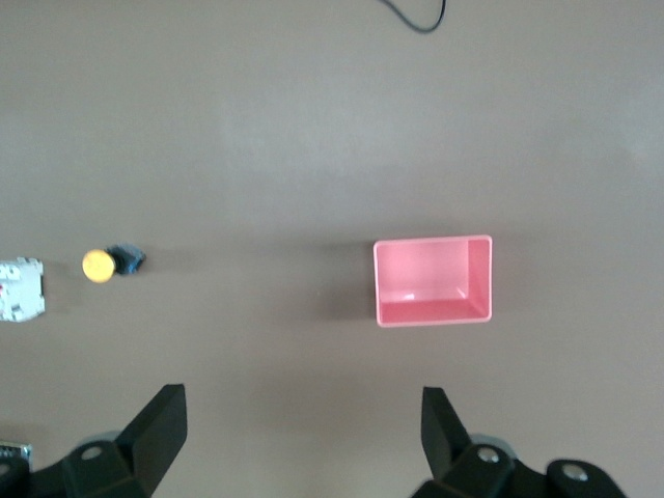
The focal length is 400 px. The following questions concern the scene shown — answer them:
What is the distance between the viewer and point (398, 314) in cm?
53.0

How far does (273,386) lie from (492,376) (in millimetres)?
323

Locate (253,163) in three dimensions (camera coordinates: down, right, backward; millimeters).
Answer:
(-118, -110, -544)

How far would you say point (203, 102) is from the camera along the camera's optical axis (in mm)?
533

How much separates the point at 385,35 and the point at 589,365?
542mm

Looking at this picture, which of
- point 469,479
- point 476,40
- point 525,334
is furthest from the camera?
point 525,334

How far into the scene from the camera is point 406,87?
1.712 feet

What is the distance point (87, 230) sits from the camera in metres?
0.567

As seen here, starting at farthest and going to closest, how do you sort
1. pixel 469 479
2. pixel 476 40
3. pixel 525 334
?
pixel 525 334, pixel 476 40, pixel 469 479

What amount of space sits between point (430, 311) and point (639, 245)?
306mm

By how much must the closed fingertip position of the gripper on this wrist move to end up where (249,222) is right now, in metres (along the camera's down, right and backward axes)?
(-0.099, -0.107, -0.394)

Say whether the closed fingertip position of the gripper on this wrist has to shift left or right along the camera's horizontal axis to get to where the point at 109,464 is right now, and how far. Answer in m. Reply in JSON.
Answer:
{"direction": "left", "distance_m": 0.048}

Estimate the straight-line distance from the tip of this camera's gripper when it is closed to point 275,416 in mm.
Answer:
488

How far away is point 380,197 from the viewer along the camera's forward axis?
54.7 centimetres

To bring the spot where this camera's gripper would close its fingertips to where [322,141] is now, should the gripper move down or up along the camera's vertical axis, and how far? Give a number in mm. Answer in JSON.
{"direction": "up", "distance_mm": 205}

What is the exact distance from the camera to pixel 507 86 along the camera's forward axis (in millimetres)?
517

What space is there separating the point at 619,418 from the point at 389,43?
0.629 metres

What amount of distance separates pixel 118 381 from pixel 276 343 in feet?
0.824

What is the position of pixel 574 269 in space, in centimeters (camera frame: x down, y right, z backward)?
(2.6, 33.4, -55.5)

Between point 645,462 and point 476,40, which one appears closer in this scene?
point 476,40

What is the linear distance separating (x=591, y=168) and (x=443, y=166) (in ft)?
0.649

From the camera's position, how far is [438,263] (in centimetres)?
55.8

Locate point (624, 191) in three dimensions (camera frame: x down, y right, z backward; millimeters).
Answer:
(-80, 389, -535)

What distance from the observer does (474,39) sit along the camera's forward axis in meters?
0.509

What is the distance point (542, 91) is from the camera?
0.517 meters

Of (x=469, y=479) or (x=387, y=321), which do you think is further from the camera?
(x=387, y=321)

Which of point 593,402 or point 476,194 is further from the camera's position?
point 593,402
